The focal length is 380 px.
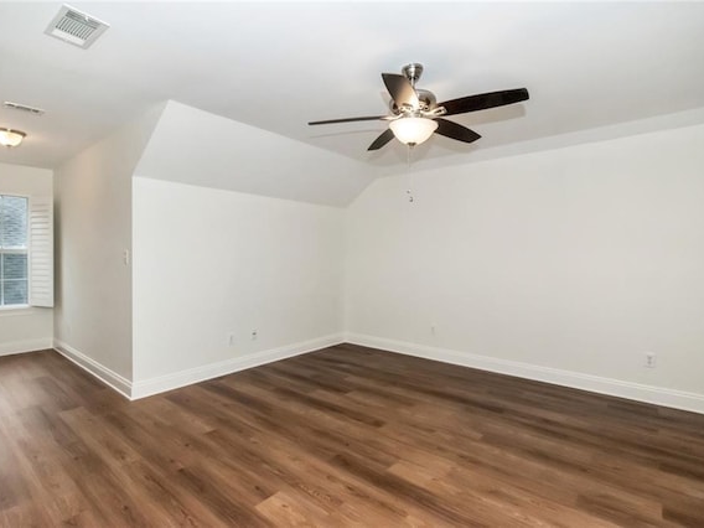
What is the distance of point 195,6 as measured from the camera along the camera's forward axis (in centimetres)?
184

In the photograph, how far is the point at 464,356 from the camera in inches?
184

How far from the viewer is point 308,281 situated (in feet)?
17.4

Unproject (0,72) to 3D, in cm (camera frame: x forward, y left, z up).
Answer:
(245, 233, 127)

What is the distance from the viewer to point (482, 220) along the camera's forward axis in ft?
14.9

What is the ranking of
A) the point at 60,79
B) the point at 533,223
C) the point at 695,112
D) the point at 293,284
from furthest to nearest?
the point at 293,284
the point at 533,223
the point at 695,112
the point at 60,79

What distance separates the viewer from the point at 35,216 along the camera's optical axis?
4959mm

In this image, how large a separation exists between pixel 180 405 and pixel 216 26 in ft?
9.58

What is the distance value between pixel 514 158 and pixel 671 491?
10.5 feet

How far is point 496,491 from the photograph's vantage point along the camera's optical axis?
7.17 feet

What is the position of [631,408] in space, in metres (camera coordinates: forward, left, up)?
(3.43, -2.44, -1.26)

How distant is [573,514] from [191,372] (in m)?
3.36

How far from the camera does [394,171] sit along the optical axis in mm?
5210

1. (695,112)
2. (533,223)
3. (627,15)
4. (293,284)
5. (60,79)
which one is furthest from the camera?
(293,284)

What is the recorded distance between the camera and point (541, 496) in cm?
215

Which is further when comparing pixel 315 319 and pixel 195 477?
pixel 315 319

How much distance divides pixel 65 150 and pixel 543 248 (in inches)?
215

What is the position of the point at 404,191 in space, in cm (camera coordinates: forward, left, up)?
(520, -71, 98)

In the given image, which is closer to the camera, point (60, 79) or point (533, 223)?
point (60, 79)

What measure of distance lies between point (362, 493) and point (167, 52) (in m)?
2.80

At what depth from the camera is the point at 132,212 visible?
3450mm

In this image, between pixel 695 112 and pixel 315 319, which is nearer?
pixel 695 112

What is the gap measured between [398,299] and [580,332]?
217 cm
